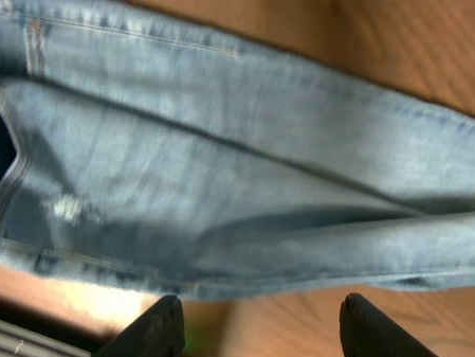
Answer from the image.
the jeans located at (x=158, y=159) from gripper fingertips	225 millimetres.
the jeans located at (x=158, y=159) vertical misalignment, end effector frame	33 millimetres down.
